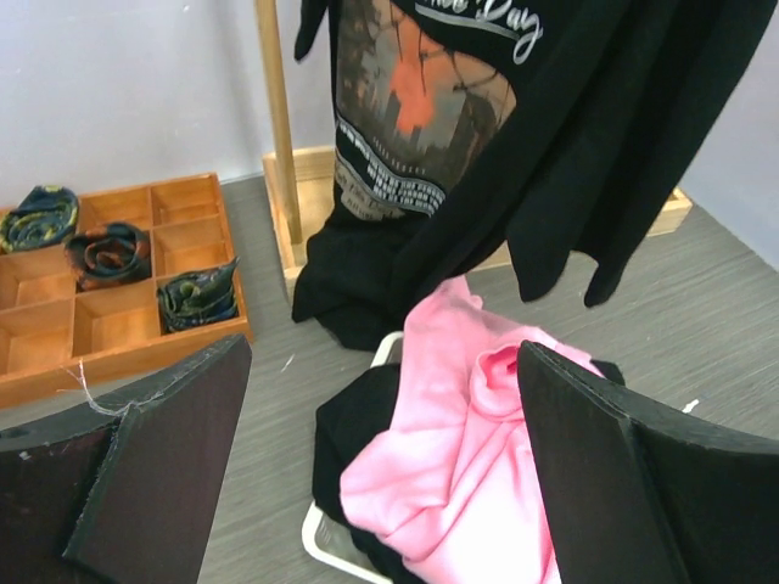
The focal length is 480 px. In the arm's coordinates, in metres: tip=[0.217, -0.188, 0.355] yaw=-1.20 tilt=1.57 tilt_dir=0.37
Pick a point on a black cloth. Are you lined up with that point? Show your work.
Black cloth: at (548, 136)
Going straight down, the gripper lands at: (369, 502)
Gap right in the picture ~ 0.103 m
Gap up in the picture ~ 0.185 m
Picture right, in the arm's axes = (cos(yaw), sin(yaw)) = (cos(-1.20), sin(-1.20)) = (0.362, -0.932)
Picture up, in the arm's axes = (-sin(yaw), cos(yaw)) = (0.932, 0.362)
Move = gap right * picture right + gap up * picture up = 0.103 * (0.362, -0.932) + 0.185 * (0.932, 0.362) = (0.210, -0.029) m
Target = tip + move = (0.217, -0.188) + (0.210, -0.029) = (0.427, -0.217) m
Length of the move = sqrt(0.210**2 + (-0.029)**2) = 0.212 m
Lined up (within 0.02 m)? 0.212 >= 0.02, so no
